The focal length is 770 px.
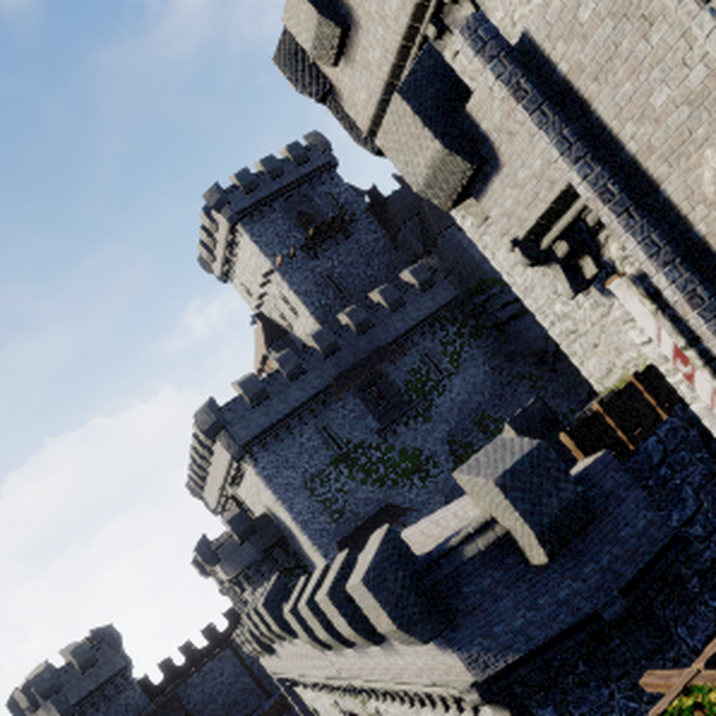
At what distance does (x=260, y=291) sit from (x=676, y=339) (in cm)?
5463

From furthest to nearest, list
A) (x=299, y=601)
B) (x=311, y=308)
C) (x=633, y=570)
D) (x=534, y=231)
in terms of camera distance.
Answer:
1. (x=311, y=308)
2. (x=299, y=601)
3. (x=633, y=570)
4. (x=534, y=231)

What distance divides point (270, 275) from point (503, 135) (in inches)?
1937

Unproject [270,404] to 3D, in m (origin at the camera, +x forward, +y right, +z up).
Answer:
(49.68, -5.60, -3.21)

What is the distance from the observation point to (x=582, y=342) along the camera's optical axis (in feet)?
63.4

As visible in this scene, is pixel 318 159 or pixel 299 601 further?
pixel 318 159

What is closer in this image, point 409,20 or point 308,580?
point 409,20

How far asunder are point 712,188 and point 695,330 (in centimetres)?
202

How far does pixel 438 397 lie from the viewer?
5311 centimetres

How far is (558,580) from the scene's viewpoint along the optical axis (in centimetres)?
1402

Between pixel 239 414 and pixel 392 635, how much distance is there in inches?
1367

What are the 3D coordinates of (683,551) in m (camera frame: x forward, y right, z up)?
(14.60, 6.38, -3.82)

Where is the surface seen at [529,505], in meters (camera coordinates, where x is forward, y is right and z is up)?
(13.54, 3.10, -2.69)

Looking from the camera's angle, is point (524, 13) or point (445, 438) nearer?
point (524, 13)

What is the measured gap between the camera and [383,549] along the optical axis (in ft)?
49.2

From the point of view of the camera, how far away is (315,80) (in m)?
21.4

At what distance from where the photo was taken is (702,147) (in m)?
10.1

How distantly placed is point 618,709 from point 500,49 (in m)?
12.0

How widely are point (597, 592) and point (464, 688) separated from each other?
3.37m

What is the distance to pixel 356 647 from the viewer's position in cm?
2135

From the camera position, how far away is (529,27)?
37.0ft

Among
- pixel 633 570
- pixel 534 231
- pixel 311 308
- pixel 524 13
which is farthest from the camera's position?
pixel 311 308

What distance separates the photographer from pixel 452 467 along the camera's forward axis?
51417 mm
